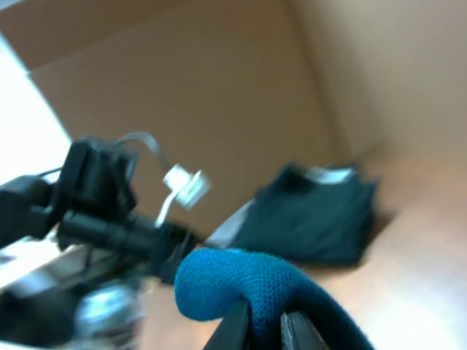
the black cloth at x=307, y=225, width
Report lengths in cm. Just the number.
26.5
